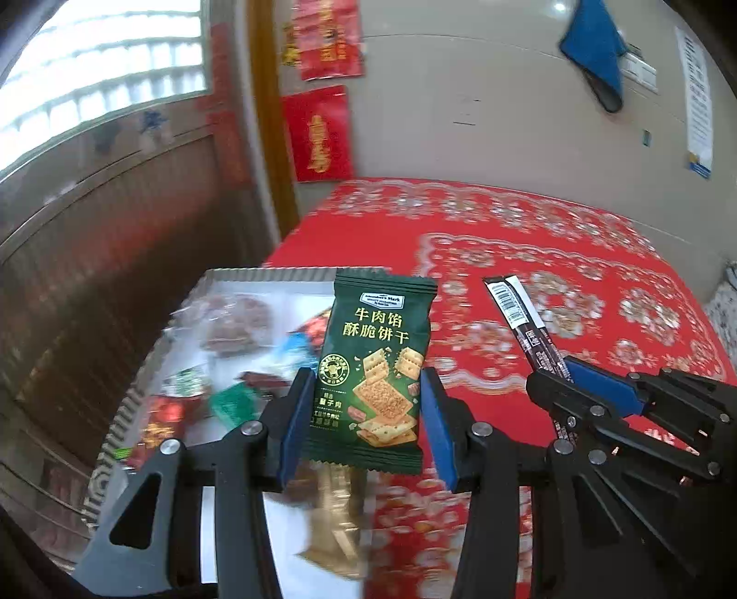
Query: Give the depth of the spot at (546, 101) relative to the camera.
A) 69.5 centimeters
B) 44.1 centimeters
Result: B
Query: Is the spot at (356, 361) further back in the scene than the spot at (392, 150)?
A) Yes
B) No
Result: B
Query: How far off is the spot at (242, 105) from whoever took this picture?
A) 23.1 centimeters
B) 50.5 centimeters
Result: B
